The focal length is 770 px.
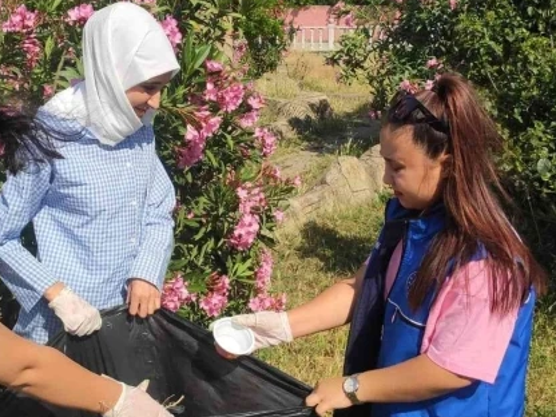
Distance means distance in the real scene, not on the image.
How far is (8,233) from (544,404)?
239 centimetres

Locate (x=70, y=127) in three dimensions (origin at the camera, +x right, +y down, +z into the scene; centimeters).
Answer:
(-55, -21, 199)

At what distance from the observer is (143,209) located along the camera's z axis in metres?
2.20

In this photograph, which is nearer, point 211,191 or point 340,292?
point 340,292

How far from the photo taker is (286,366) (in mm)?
3644

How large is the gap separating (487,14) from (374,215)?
1.90 m

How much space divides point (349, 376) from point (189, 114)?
47.6 inches

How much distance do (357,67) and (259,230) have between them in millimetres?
4165

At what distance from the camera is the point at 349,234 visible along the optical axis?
18.7 feet

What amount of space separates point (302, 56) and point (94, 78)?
13739mm

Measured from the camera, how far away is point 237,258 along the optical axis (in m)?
3.08

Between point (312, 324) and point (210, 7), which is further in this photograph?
point (210, 7)

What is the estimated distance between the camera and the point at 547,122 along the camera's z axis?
402cm

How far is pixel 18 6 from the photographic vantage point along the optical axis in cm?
276

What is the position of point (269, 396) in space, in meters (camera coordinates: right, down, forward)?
(-0.02, 0.44, 1.84)

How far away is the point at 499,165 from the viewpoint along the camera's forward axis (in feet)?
13.1

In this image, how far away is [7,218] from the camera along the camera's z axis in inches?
77.4

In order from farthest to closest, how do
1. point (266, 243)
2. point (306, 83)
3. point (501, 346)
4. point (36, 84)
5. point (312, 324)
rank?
point (306, 83) → point (266, 243) → point (36, 84) → point (312, 324) → point (501, 346)

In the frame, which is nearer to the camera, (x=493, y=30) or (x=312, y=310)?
(x=312, y=310)

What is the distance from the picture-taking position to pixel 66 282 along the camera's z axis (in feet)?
6.70

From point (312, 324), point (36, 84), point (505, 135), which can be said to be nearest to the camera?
point (312, 324)

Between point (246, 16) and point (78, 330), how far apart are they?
1517 millimetres

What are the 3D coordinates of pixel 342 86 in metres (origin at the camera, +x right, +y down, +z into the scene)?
(1.05, -1.99, 12.55)
